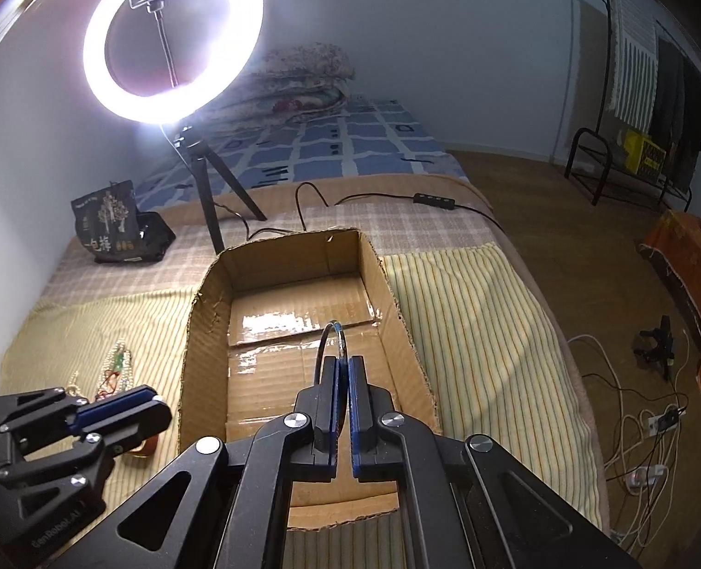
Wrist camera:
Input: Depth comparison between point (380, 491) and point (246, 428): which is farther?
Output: Point (246, 428), I'd say.
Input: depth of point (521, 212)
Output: Roughly 105.4 centimetres.
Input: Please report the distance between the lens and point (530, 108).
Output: Around 123.4 centimetres.
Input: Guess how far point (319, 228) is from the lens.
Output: Roughly 41.0 centimetres from the viewpoint.
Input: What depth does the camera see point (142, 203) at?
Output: 61.0 centimetres from the camera.
